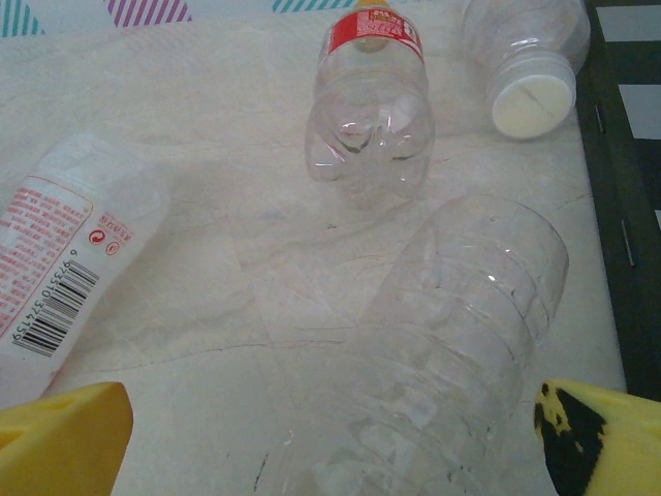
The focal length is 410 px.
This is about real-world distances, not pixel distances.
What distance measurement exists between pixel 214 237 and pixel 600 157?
0.641 ft

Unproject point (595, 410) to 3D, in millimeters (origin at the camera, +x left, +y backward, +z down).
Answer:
(-49, -73, 29)

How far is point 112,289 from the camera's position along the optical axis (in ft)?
0.666

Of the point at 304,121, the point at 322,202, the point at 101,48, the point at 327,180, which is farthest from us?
the point at 101,48

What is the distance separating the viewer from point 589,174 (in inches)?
8.11

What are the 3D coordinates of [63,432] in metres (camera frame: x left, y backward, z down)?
(0.046, -0.071, 0.032)

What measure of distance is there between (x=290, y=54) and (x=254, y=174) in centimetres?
14.1

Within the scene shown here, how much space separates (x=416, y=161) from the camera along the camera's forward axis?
0.189 meters

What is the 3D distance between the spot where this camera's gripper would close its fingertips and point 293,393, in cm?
7.1

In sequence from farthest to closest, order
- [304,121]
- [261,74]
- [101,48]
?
[101,48] > [261,74] > [304,121]

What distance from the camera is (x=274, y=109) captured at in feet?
0.923

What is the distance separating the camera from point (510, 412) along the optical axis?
14.2cm

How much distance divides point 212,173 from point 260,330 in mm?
115

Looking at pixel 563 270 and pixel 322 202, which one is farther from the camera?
pixel 322 202

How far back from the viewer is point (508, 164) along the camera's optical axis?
0.220m

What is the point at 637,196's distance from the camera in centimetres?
14.9

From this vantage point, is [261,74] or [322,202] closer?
[322,202]

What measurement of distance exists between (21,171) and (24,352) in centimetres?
18.9

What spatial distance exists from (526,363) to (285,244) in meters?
0.119

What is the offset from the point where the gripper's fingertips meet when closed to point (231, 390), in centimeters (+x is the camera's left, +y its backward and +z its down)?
(3.9, -7.1, 2.2)

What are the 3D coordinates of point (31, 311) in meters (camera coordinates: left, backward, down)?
(0.107, -0.146, 0.023)

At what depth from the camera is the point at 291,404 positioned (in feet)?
0.514

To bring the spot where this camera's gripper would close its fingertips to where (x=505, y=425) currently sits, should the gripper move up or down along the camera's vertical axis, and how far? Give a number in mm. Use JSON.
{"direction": "down", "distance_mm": 26}

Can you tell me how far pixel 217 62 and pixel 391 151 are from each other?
224 millimetres

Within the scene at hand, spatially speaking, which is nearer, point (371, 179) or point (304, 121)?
point (371, 179)

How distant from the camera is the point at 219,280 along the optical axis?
0.198 m

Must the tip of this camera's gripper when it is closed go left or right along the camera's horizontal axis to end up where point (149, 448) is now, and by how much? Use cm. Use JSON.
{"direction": "left", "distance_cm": 6.9}
